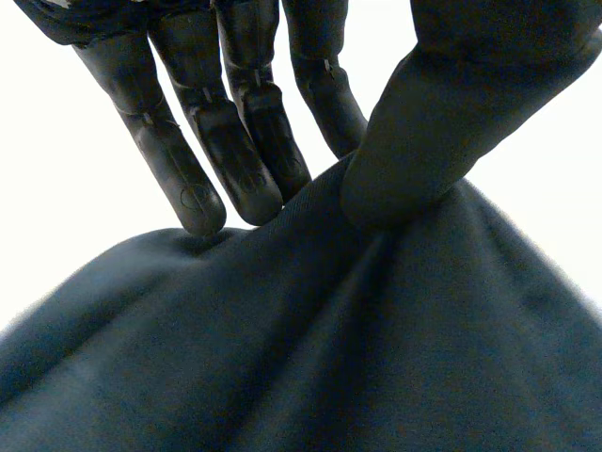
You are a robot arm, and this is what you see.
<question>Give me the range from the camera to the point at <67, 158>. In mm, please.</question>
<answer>Roughly 585 millimeters.</answer>
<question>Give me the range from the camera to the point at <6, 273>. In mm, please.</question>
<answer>Roughly 514 millimeters.</answer>
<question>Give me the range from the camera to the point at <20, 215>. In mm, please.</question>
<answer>Roughly 543 millimeters.</answer>
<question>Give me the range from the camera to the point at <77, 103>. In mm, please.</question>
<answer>Roughly 620 millimeters.</answer>
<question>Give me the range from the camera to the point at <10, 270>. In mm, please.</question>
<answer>Roughly 516 millimeters.</answer>
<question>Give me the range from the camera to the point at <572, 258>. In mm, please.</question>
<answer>Roughly 711 millimeters.</answer>
